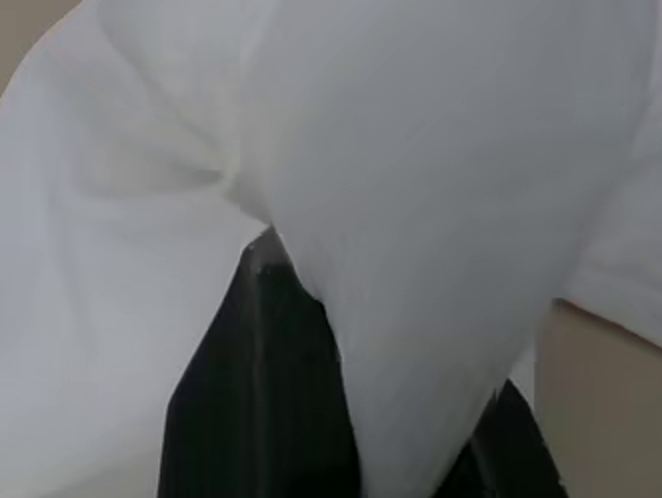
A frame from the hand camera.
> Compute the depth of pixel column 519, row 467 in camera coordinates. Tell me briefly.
Pixel column 519, row 467 lies at roughly 6.3 centimeters from the camera.
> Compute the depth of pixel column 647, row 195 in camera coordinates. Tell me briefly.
Pixel column 647, row 195 lies at roughly 17.7 centimeters from the camera.
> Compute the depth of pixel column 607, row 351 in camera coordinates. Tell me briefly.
Pixel column 607, row 351 lies at roughly 16.9 centimeters from the camera.
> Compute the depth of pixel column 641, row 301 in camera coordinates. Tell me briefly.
Pixel column 641, row 301 lies at roughly 16.9 centimeters from the camera.
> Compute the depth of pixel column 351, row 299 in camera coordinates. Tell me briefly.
Pixel column 351, row 299 lies at roughly 6.6 centimeters from the camera.
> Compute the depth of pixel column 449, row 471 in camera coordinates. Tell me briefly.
Pixel column 449, row 471 lies at roughly 6.4 centimeters from the camera.
